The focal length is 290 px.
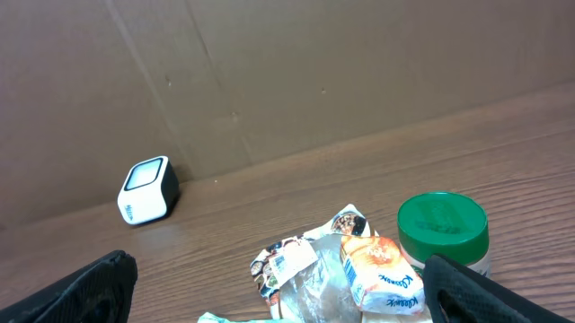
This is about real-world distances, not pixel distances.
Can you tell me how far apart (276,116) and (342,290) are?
1.381 feet

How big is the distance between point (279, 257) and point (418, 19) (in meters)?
0.478

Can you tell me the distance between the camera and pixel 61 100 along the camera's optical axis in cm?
63.4

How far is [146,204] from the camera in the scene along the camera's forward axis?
0.547 metres

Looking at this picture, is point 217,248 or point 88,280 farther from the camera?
point 217,248

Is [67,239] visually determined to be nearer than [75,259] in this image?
No

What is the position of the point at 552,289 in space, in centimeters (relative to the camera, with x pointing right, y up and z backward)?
(21.9, -10.6, -23.7)

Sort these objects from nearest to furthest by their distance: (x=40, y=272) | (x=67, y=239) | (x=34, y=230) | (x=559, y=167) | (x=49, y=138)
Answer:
(x=559, y=167), (x=40, y=272), (x=67, y=239), (x=49, y=138), (x=34, y=230)

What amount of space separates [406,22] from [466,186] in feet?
1.045

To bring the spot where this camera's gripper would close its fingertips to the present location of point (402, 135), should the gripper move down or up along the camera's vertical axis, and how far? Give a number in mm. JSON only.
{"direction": "up", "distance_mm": 81}

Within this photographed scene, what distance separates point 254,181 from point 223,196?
0.067 meters

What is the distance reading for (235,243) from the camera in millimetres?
423

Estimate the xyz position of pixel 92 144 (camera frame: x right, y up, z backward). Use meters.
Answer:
(-0.451, 0.038, -0.677)

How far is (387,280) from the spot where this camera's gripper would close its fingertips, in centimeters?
16.6

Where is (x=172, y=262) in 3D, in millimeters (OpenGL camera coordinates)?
(-168, -152, -431)

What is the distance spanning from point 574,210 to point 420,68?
0.347 metres

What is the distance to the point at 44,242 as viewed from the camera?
2.108ft

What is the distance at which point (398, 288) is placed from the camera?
0.223m

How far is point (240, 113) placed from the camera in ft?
2.033

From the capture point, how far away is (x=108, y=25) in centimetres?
55.7

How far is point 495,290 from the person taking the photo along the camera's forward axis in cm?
6.8

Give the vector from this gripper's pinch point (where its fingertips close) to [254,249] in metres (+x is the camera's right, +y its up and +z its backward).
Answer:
(-0.041, -0.088, -0.303)

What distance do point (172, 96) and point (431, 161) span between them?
0.511 m

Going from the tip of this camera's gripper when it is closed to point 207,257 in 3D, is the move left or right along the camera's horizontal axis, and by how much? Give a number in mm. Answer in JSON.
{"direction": "left", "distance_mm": 110}

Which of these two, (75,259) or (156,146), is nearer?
(75,259)

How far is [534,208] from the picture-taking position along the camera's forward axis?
311 millimetres

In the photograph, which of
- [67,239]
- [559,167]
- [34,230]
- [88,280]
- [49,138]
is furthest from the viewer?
[34,230]
